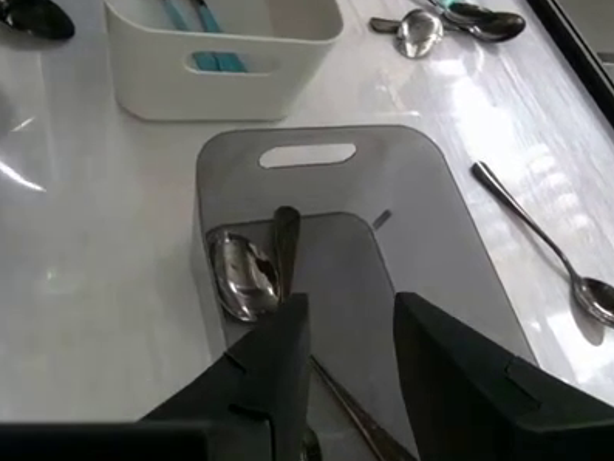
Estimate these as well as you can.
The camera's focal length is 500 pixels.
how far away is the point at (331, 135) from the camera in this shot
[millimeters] 268
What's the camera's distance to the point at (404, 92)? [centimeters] 42.4
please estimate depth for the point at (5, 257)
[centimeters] 26.2
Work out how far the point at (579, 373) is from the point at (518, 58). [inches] 12.5
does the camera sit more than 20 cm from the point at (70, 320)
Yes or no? Yes.
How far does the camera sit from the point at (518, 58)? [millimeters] 506
